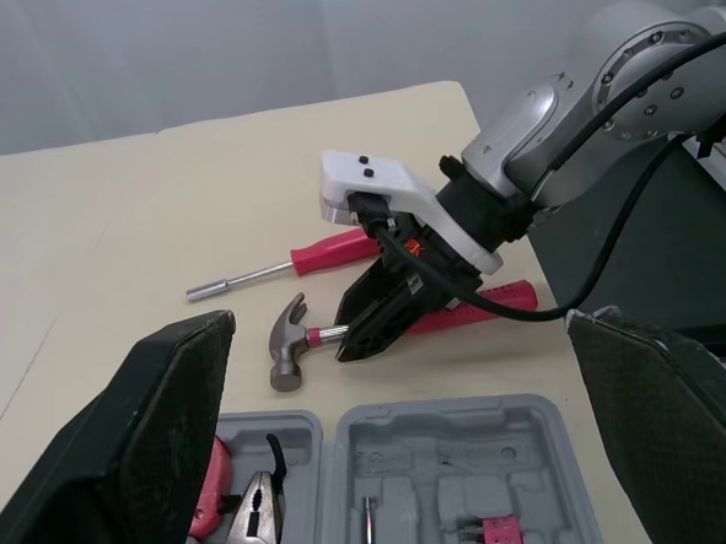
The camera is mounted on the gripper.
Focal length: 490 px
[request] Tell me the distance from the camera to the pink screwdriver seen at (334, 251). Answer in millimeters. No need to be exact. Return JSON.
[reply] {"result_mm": 371}
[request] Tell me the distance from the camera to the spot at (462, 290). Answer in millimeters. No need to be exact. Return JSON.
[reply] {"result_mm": 251}
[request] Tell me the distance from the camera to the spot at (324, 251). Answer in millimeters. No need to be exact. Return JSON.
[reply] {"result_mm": 371}
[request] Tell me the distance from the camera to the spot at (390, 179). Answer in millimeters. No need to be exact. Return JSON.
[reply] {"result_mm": 245}
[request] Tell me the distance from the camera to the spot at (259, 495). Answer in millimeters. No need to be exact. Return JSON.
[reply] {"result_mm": 243}
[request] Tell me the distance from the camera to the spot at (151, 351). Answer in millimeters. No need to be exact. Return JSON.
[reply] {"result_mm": 73}
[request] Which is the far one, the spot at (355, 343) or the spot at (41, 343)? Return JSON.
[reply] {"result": "spot at (41, 343)"}
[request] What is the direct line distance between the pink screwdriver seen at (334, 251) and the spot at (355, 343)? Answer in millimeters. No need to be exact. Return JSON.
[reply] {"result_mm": 97}
